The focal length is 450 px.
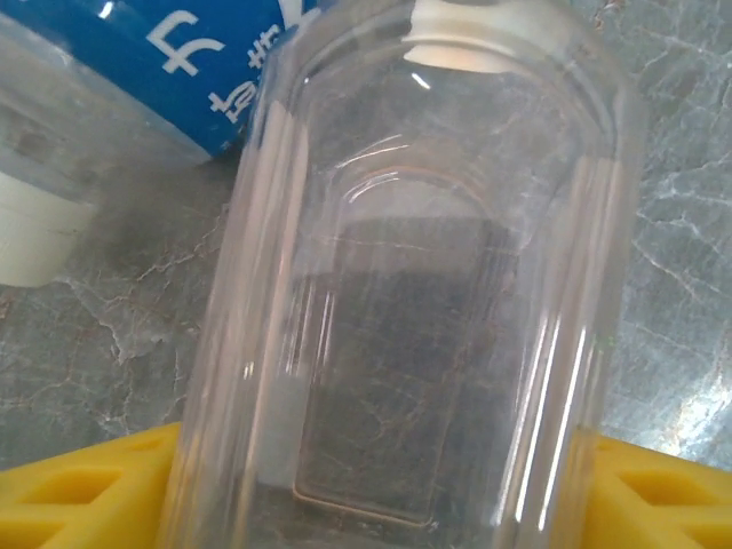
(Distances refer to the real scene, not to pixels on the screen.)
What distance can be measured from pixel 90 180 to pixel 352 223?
7.4 centimetres

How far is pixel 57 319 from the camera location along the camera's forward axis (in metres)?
0.120

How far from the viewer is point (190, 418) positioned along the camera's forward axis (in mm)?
111

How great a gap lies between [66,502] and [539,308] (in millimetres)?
101

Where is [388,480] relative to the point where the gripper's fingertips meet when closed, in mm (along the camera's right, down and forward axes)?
(6, 15, 15)

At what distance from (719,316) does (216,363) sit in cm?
12.1

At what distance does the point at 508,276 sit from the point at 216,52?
0.080m

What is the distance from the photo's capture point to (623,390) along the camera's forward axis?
10.5 centimetres

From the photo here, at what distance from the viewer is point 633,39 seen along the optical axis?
113 millimetres

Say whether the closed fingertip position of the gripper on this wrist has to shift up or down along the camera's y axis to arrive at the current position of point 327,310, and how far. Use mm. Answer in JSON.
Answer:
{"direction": "up", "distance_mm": 26}

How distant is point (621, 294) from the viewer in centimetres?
10.7

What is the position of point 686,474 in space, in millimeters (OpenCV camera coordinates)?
(51, 31, 69)

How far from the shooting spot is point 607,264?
0.108 m

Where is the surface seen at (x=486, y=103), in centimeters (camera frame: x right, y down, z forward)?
(3.2, -4.4, 11.5)

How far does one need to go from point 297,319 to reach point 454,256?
4.2 centimetres

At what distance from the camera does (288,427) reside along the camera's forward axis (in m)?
0.111

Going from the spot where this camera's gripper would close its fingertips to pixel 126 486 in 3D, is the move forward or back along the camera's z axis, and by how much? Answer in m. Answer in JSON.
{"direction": "back", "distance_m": 0.029}

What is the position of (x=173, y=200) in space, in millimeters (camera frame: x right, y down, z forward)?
(-50, -20, 120)

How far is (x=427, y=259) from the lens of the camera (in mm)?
112

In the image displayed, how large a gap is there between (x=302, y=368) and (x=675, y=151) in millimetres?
106

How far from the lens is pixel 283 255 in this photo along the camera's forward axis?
0.115 meters

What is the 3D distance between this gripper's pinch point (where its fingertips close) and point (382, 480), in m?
0.021
